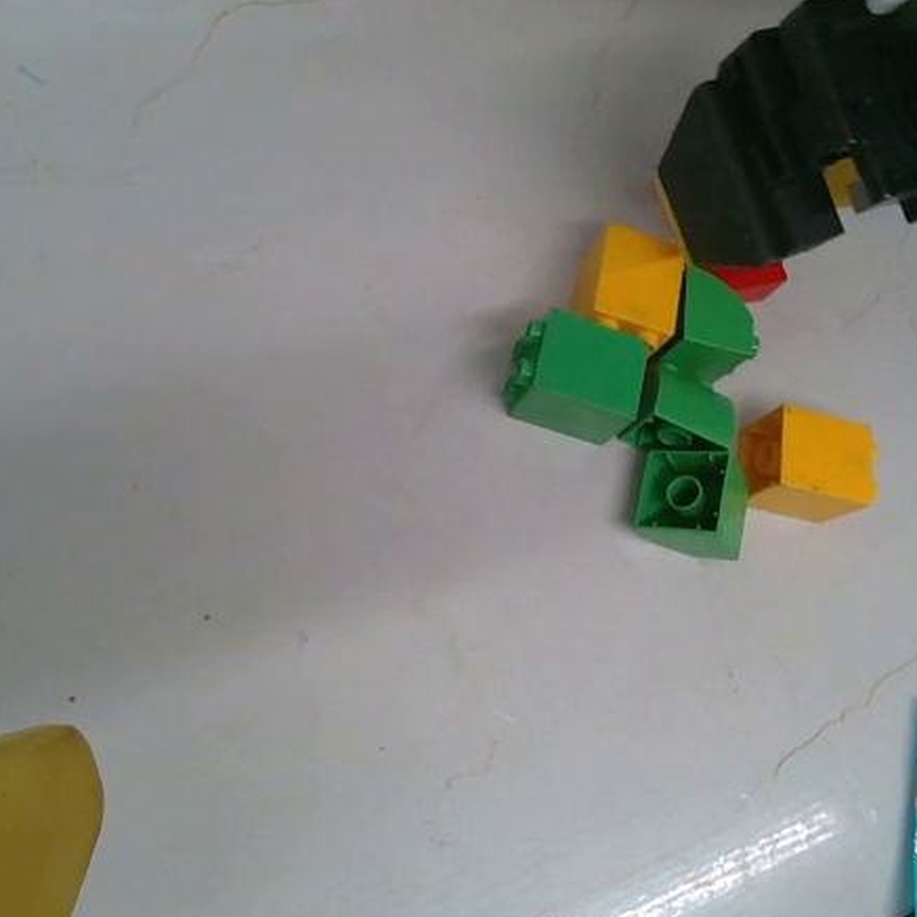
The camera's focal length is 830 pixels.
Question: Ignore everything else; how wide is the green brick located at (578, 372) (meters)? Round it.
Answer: I'd estimate 0.05 m.

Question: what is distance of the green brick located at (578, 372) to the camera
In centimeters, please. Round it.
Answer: Somewhere near 28 cm.

